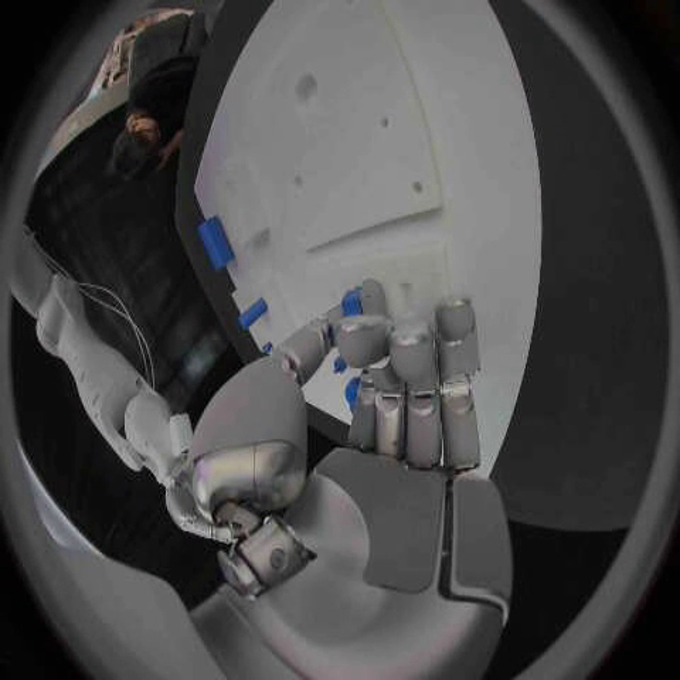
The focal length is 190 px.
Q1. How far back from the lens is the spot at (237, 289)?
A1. 29.3 cm

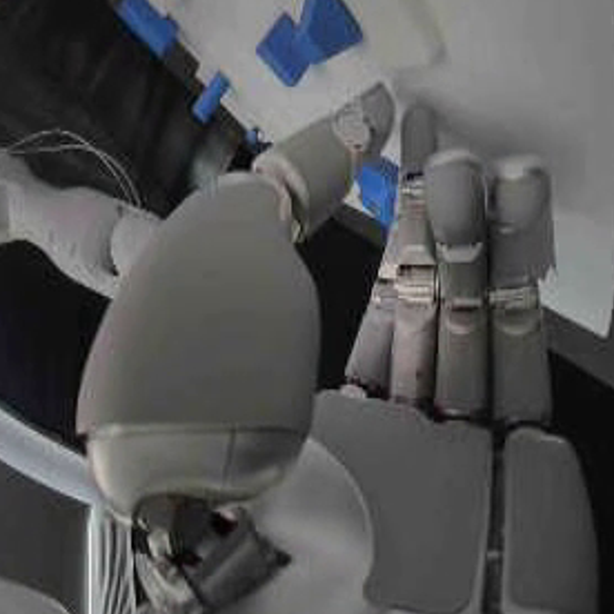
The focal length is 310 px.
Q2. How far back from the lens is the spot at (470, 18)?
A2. 5.5 cm

